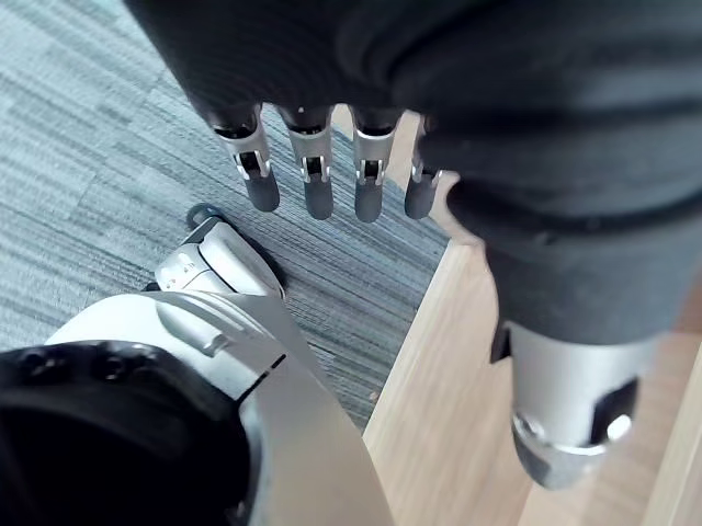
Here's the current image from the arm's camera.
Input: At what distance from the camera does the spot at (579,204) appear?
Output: 4.4 centimetres
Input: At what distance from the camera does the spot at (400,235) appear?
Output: 66.0 centimetres
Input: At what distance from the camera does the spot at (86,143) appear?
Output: 49.9 centimetres
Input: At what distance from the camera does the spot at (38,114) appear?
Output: 47.9 centimetres
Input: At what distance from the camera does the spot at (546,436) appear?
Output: 6.4 centimetres
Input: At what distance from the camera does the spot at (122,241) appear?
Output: 51.5 centimetres
